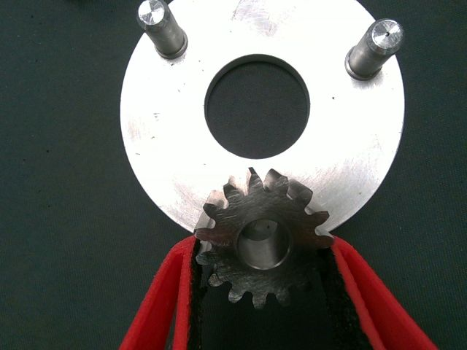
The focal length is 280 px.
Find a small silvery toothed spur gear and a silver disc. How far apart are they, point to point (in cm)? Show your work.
Small silvery toothed spur gear: at (270, 233), depth: about 9.3 cm
Silver disc: at (341, 157), depth: about 13.0 cm
Gap across the image: about 4.7 cm
Depth gap = 13.0 - 9.3 = 3.7 cm
Distance = sqrt(gap across the image^2 + depth gap^2) = sqrt(4.7^2 + 3.7^2) = 6.0 cm
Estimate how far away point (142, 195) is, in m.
0.145
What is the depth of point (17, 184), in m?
0.151
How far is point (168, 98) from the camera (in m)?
0.138
